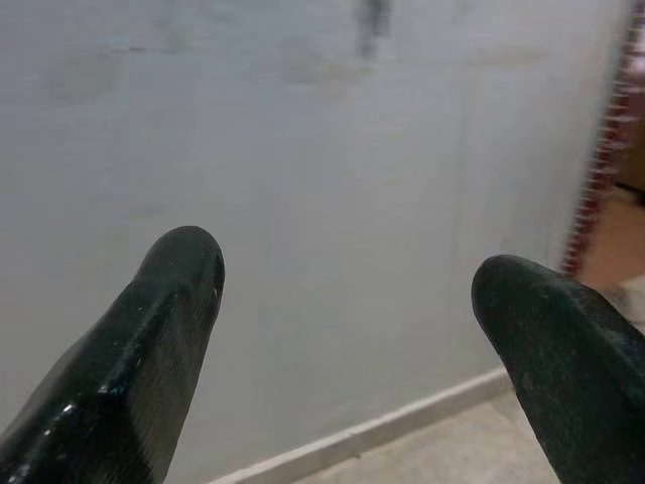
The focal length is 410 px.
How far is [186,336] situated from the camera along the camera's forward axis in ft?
0.247

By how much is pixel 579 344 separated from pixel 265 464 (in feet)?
2.850

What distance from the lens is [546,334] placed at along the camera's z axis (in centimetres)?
7.5

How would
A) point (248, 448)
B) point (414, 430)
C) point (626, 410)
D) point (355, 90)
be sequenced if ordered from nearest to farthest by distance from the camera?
point (626, 410)
point (355, 90)
point (248, 448)
point (414, 430)

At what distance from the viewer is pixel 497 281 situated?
96 mm

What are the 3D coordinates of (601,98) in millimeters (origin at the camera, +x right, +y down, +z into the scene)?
(516, -266, 760)

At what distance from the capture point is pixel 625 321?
69 millimetres

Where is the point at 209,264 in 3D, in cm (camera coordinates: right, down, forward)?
(-2.6, 0.5, 9.1)

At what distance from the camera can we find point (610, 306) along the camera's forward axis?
0.074 m

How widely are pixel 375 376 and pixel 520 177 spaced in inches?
18.24

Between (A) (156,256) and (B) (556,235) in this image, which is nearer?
(A) (156,256)

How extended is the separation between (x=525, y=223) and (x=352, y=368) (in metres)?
0.434

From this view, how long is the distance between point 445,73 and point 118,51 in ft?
1.339

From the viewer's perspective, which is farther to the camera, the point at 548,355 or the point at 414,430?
the point at 414,430

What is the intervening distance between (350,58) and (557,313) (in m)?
0.490

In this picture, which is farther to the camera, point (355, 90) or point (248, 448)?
point (248, 448)

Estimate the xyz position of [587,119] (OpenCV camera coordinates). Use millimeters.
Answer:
(492, -227, 764)

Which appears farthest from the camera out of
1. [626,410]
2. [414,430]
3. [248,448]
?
[414,430]

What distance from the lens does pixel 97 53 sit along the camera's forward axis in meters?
0.426

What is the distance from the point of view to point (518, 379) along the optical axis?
3.37 inches

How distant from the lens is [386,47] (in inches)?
20.09

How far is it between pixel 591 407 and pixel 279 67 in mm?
488

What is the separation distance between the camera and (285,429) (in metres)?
0.779
